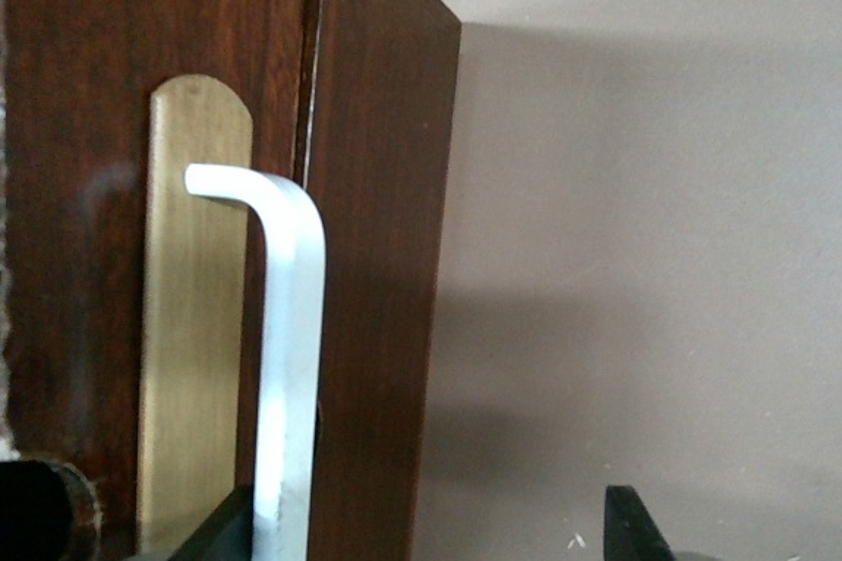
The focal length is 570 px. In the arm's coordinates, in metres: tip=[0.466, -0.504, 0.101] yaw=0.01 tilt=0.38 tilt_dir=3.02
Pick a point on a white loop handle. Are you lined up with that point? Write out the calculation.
White loop handle: at (287, 384)
Where the gripper would land: (537, 423)
Error right in the image ≈ -0.020 m
Error up in the image ≈ 0.044 m
Image right, in the arm's axes = (cos(yaw), sin(yaw)) = (cos(0.01), sin(0.01)) = (1.000, 0.010)
Image up, in the arm's axes = (-sin(yaw), cos(yaw)) = (-0.010, 1.000)
Move = error right × image right + error up × image up = -0.020 × (1.000, 0.010) + 0.044 × (-0.010, 1.000) = (-0.020, 0.044) m
Target = tip + move = (0.466, -0.504) + (-0.020, 0.044) = (0.446, -0.460) m
Distance to move = √((-0.020)² + 0.044²) = 0.048 m
Lined up (within 0.02 m)? 0.048 ≥ 0.02, so no
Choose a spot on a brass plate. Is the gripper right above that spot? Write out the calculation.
Brass plate: at (189, 308)
Where the gripper would land: (537, 423)
Error right in the image ≈ -0.048 m
Error up in the image ≈ 0.062 m
Image right, in the arm's axes = (cos(yaw), sin(yaw)) = (cos(0.01), sin(0.01)) = (1.000, 0.010)
Image up, in the arm's axes = (-sin(yaw), cos(yaw)) = (-0.010, 1.000)
Move = error right × image right + error up × image up = -0.048 × (1.000, 0.010) + 0.062 × (-0.010, 1.000) = (-0.049, 0.062) m
Target = tip + move = (0.466, -0.504) + (-0.049, 0.062) = (0.417, -0.442) m
Distance to move = √((-0.049)² + 0.062²) = 0.079 m
Lined up (within 0.02 m)? 0.079 ≥ 0.02, so no
